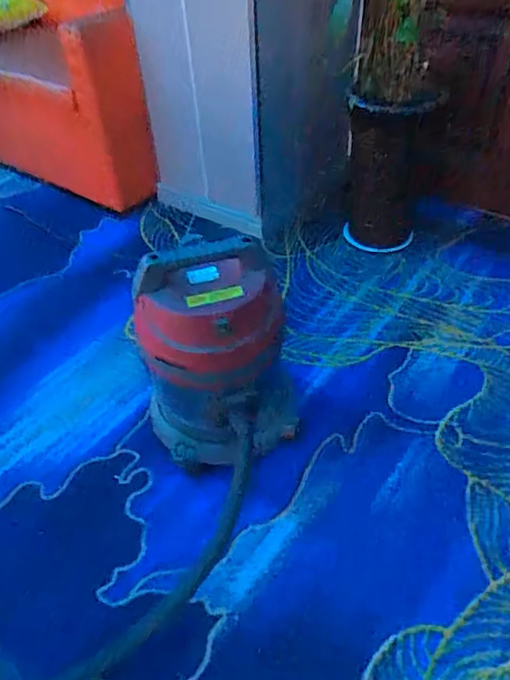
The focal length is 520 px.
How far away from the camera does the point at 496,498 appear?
115.3 centimetres

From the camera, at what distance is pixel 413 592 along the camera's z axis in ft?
3.332

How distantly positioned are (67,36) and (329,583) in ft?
6.854

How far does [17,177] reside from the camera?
8.005 feet

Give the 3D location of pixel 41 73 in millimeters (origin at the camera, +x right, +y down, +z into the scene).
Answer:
(-893, -1110, 2155)

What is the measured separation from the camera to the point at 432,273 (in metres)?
1.769

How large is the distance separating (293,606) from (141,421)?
21.92 inches

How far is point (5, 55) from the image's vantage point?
227.6cm

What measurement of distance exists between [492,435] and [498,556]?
30.6 centimetres

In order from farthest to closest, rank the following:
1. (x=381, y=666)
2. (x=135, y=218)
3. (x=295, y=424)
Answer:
(x=135, y=218), (x=295, y=424), (x=381, y=666)

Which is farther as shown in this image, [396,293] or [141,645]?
[396,293]

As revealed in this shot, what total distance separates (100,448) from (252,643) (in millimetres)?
578

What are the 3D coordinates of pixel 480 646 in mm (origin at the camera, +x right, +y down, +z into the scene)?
(412, 561, 945)

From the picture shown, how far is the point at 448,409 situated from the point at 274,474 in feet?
1.639

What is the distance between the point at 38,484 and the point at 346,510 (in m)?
0.735

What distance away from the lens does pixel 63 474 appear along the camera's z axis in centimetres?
126.4

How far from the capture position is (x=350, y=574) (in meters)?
1.048

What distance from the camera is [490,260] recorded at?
1.767 meters

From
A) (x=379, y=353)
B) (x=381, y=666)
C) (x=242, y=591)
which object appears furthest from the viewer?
(x=379, y=353)

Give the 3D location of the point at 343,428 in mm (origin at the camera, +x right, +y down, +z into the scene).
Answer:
(223, 225, 1306)

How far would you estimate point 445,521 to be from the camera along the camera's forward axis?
113.6 centimetres

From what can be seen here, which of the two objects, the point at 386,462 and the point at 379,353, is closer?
the point at 386,462

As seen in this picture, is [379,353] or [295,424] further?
[379,353]
